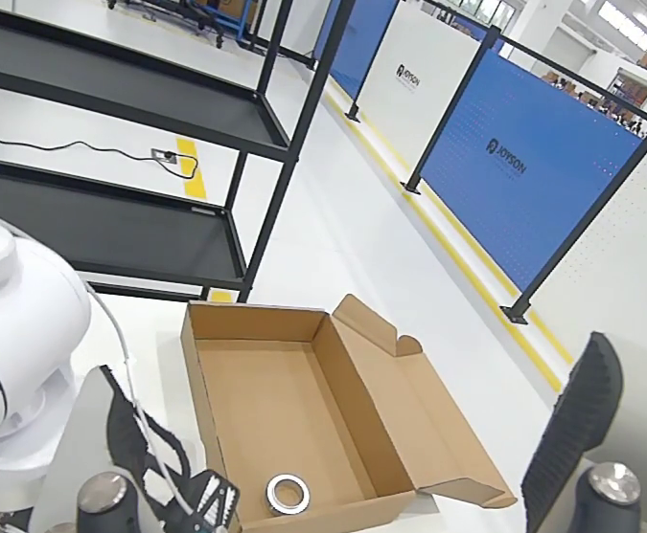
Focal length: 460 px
Prompt: Who is nearer to the camera, the point at column 115, row 129 or the point at column 62, row 356? Tell me briefly.
Response: It looks like the point at column 62, row 356 is nearer.

Prompt: Who is nearer to the camera, the point at column 405, row 242 or the point at column 137, row 382? Tell me briefly.
Response: It looks like the point at column 137, row 382 is nearer.

Prompt: Who is nearer to the camera, the point at column 490, row 210 or the point at column 335, row 455? Tell me briefly.
Response: It looks like the point at column 335, row 455 is nearer.

Prompt: Estimate how far from the lens the point at column 297, row 79 is. Tell me briefly.
Response: I'd say 12.5 ft.

Prompt: Compute the norm of the vector from the point at column 115, row 129 to the point at column 335, row 455. Tell me briefly.
Response: Around 7.0 ft.

Prompt: What's the length of the vector from the point at column 297, row 79 to the point at column 405, row 242? Tell me briefly.
Response: Roughly 6.9 ft.

Prompt: The point at column 137, row 382 is how far from the point at column 490, row 210? Tell me briefly.
Response: It's about 7.1 ft.

